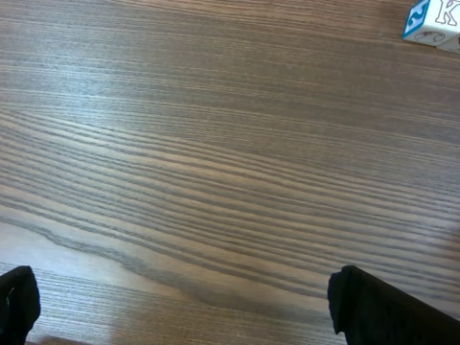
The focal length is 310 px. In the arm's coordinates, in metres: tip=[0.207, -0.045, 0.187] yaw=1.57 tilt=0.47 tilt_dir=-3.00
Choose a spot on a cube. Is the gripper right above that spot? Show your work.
Cube: pixel (435, 17)
Where the gripper would land: (201, 211)
Error right in the image: about 0.188 m
Error up in the image: about 0.163 m
Image right, in the arm's axes = (cos(yaw), sin(yaw)) = (cos(1.57), sin(1.57)) = (0.001, 1.000)
Image up, in the arm's axes = (-sin(yaw), cos(yaw)) = (-1.000, 0.001)
Move = error right * image right + error up * image up = 0.188 * (0.001, 1.000) + 0.163 * (-1.000, 0.001) = (-0.163, 0.188) m
Goal = tip + move = (0.207, -0.045) + (-0.163, 0.188) = (0.044, 0.143) m
Length of the move = sqrt((-0.163)^2 + 0.188^2) = 0.249 m
Lined up (within 0.02 m)? 0.249 >= 0.02, so no
